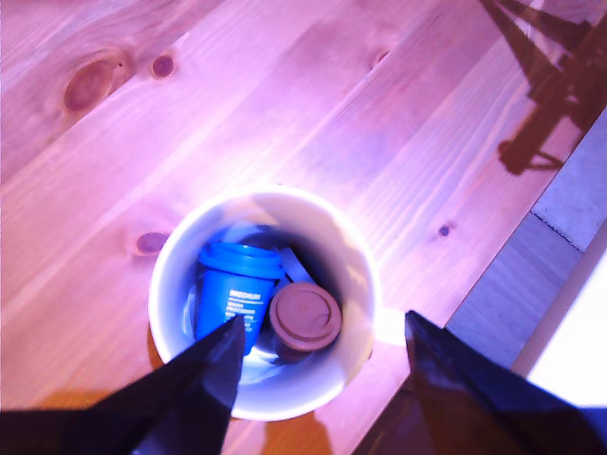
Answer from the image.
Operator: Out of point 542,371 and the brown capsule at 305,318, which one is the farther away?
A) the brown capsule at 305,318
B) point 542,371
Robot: B) point 542,371
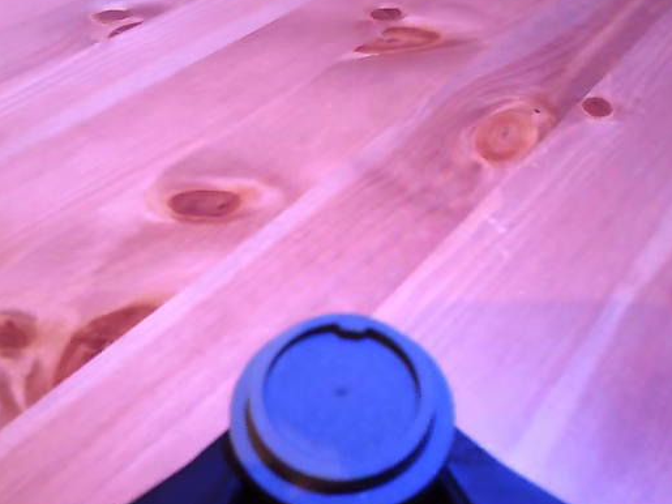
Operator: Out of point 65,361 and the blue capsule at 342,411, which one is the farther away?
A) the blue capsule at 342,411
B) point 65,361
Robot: B) point 65,361
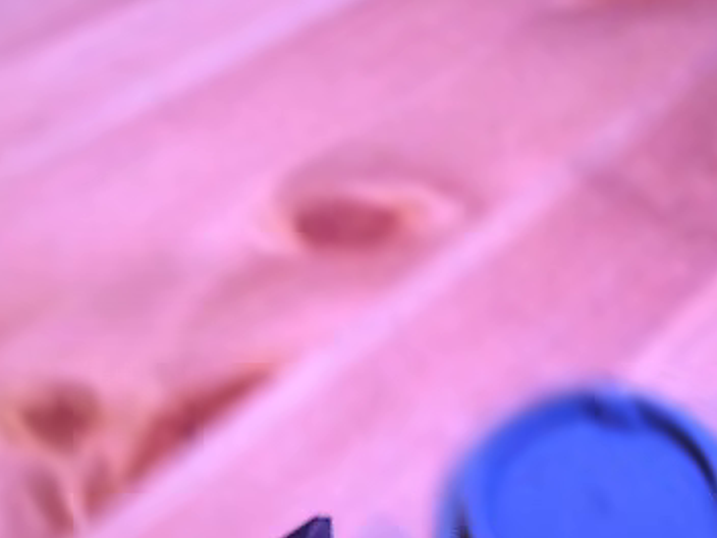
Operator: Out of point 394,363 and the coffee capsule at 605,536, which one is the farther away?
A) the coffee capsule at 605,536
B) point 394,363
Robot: B) point 394,363
